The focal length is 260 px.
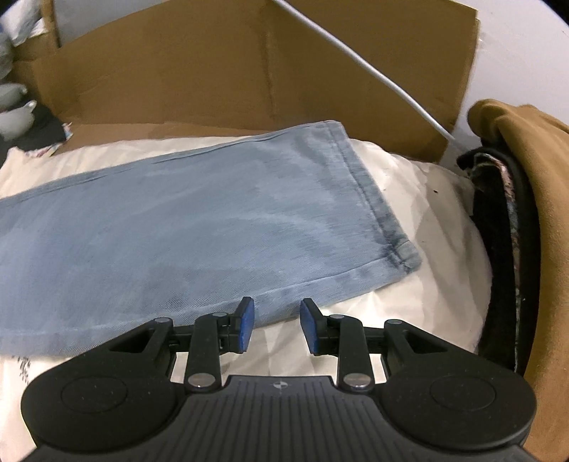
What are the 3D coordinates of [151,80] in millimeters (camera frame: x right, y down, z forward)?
(-216, -259, 327)

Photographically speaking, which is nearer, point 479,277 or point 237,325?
point 237,325

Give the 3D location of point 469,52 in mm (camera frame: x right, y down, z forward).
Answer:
(196, -203, 177)

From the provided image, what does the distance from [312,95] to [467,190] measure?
0.704 ft

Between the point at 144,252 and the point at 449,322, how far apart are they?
23.8cm

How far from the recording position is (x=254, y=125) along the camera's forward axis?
353mm

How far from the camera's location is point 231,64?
11.26 inches

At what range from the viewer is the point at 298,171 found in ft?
0.814

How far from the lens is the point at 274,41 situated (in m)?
0.249

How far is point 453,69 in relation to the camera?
0.199 meters

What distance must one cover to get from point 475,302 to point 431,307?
3.6 cm

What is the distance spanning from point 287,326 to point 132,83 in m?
0.453

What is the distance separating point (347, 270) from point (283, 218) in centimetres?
6.9

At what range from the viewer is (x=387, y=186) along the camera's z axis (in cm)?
23.2

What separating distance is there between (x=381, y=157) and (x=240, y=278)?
0.185 meters

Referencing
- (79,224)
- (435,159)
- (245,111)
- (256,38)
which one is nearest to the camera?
(79,224)

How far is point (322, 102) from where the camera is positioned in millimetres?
296

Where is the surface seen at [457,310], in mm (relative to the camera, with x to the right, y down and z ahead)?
(120, 48, 154)

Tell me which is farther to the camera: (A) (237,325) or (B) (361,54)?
(B) (361,54)

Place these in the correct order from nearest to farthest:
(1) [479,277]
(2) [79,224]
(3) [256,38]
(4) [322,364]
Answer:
(4) [322,364]
(1) [479,277]
(2) [79,224]
(3) [256,38]

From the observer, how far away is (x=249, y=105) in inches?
12.96

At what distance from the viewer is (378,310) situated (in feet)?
0.547

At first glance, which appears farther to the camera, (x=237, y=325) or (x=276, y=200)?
(x=276, y=200)
